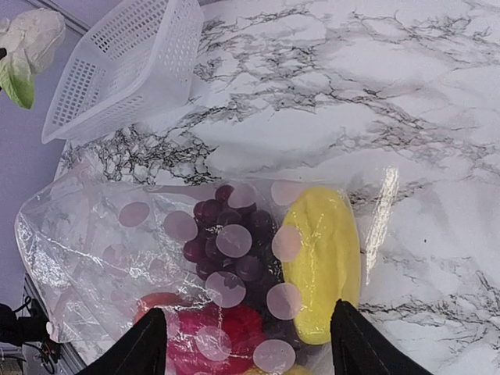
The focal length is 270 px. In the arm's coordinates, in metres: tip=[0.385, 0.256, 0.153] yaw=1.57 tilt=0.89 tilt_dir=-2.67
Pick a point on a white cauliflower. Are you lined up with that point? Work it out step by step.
White cauliflower: pixel (32, 37)
Spot straight below the gripper: (305, 299)
Gap right in the image ≈ -0.244 m
Gap up in the image ≈ 0.262 m
Image right, in the arm's axes = (cos(yaw), sin(yaw)) = (cos(1.57), sin(1.57)) = (0.001, 1.000)
Image up, in the arm's axes = (-sin(yaw), cos(yaw)) = (-1.000, 0.001)
Move = gap right × image right + gap up × image up = -0.244 × (0.001, 1.000) + 0.262 × (-1.000, 0.001) = (-0.262, -0.244) m
Goal = tip + move = (0.385, 0.256) + (-0.262, -0.244) = (0.123, 0.012) m
Distance to move = √((-0.262)² + (-0.244)²) = 0.358 m
Lined up (within 0.02 m)? 0.358 ≥ 0.02, so no
